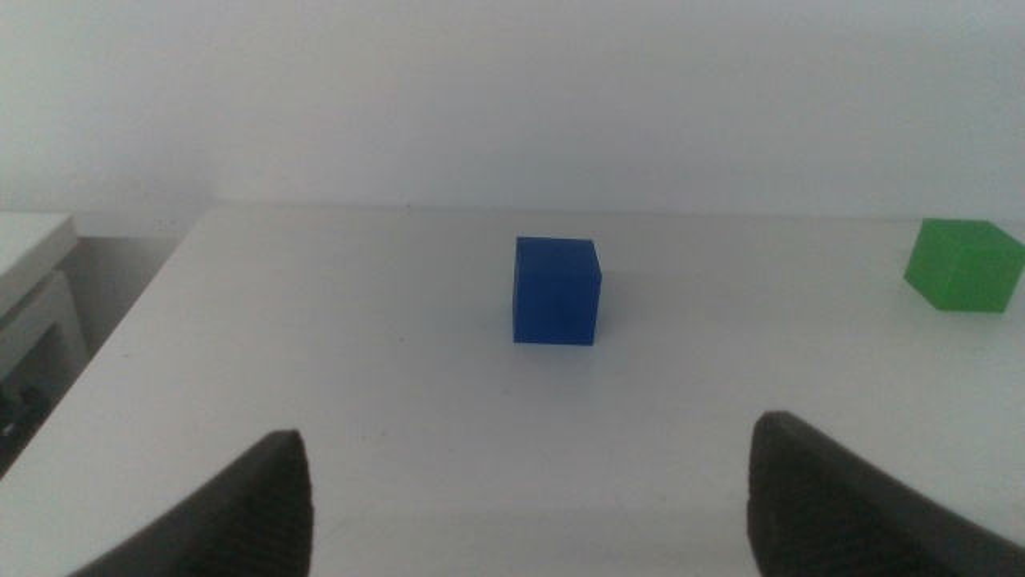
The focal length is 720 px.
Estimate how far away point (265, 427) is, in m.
0.385
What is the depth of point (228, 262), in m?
0.552
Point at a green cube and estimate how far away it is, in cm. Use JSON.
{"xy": [964, 263], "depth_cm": 50.2}
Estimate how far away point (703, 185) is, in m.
0.650
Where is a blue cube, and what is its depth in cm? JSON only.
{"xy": [558, 289], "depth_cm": 43.9}
